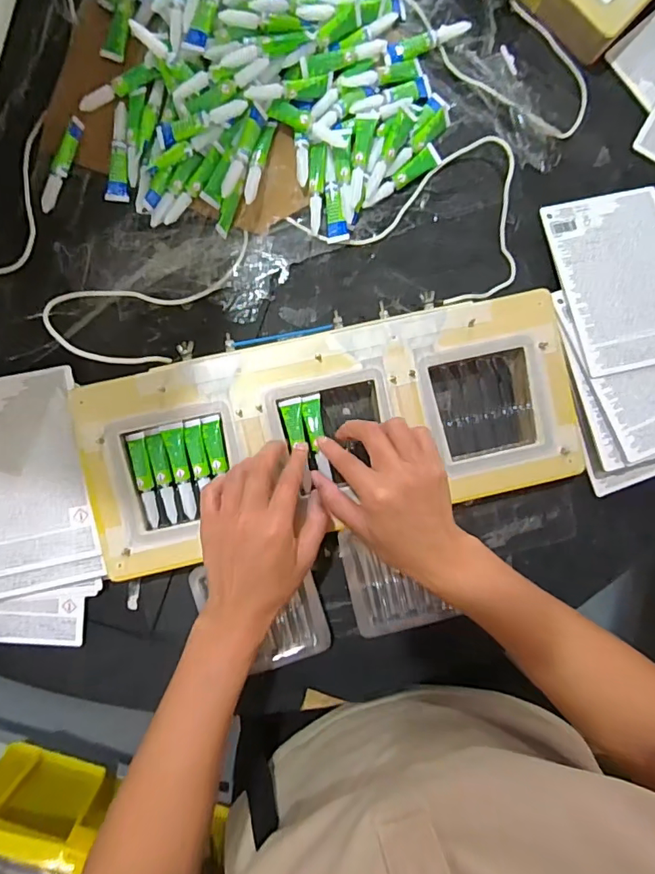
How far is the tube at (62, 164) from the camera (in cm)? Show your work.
Edge pixels: (79, 119), (43, 213)
Real size ≈ 8.8 cm
Size in pixels = sqrt((79 - 43)^2 + (213 - 119)^2) = 101 px
Focal length ≈ 500 px
Depth = focal length * real size / size in pixels = 500 * 8.8 / 101 = 43.6 cm
